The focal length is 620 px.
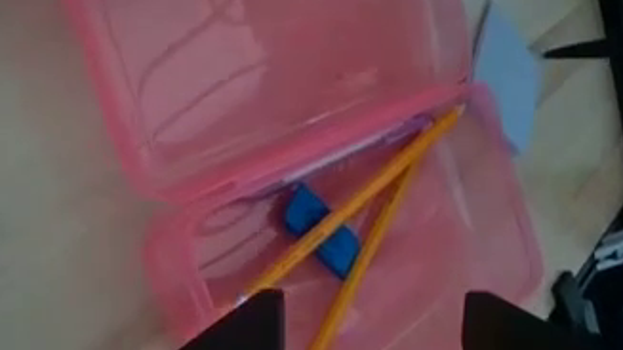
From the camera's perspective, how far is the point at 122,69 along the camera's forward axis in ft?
0.757

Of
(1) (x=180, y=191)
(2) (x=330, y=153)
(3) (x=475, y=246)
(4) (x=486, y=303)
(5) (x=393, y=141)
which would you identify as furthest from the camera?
(3) (x=475, y=246)

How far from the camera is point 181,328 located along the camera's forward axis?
0.804 feet

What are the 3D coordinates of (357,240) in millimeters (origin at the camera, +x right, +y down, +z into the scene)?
(23, 33, 304)

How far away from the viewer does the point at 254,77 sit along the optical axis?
0.273m

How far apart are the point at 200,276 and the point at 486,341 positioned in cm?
17.7

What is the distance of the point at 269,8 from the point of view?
279mm

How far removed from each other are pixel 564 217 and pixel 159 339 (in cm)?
36.6

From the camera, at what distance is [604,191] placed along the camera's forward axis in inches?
21.61

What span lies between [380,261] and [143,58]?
16.2cm

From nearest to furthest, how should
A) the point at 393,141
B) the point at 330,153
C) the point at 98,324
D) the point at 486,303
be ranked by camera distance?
the point at 486,303
the point at 98,324
the point at 330,153
the point at 393,141

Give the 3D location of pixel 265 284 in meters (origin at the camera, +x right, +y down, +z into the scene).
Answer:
(-0.020, 0.047, 0.263)

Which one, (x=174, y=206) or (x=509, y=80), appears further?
(x=509, y=80)

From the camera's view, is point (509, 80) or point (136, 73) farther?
point (509, 80)

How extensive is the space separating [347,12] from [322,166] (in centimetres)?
8.0

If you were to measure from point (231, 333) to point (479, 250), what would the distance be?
323mm

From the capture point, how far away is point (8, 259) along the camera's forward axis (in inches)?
7.94

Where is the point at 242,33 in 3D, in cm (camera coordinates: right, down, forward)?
(-2.9, -6.0, 26.9)

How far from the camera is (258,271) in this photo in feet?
0.890

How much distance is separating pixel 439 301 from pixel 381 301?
5.3 cm

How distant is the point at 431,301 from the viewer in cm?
36.0

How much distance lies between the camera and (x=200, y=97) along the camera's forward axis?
25.4 cm

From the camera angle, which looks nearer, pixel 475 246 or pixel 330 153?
pixel 330 153
